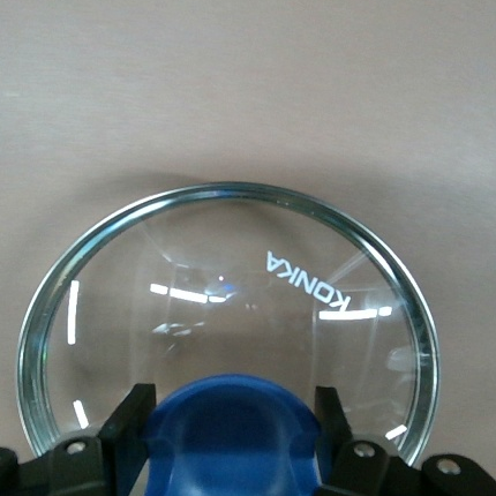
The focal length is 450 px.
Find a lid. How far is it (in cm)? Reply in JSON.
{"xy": [203, 282], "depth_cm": 21.2}
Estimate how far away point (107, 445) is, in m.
0.119
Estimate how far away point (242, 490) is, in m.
0.144
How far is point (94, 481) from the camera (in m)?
0.094
